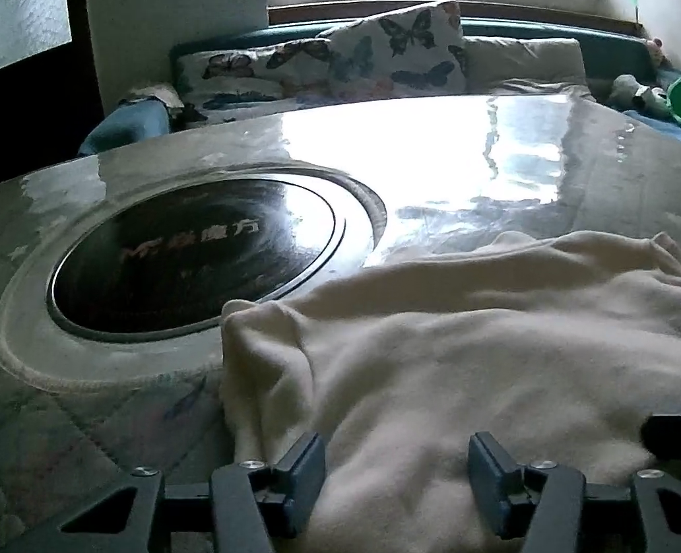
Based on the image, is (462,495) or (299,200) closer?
(462,495)

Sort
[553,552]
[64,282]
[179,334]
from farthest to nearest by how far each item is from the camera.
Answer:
[64,282], [179,334], [553,552]

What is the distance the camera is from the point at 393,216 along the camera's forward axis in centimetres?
35.7

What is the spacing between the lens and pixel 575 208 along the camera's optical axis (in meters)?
0.36

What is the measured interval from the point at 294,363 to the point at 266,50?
6.020ft

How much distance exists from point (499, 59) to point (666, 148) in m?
1.59

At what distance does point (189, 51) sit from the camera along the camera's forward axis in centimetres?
183.0

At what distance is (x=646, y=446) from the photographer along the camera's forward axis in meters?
0.14

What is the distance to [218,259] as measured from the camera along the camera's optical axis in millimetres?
335

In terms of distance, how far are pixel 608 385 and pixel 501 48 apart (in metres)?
2.08

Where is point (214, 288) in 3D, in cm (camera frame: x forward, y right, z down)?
(30.3, -8.0, 0.7)

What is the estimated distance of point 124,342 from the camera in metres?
0.26

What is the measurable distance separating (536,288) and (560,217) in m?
0.14

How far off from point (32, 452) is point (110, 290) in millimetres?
143

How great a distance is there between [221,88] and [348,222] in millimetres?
1621

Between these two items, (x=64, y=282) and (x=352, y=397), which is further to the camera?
(x=64, y=282)

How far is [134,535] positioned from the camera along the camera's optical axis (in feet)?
0.22

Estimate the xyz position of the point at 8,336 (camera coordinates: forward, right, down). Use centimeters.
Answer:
(27.7, -22.9, 3.4)

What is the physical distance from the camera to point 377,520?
13.1 cm

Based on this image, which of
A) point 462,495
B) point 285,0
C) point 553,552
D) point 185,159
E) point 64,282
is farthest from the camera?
point 285,0

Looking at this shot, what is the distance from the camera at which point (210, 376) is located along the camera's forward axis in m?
0.23

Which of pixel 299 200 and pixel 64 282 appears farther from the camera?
pixel 299 200

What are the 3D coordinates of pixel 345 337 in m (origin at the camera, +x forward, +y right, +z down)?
(0.212, 0.002, 0.027)
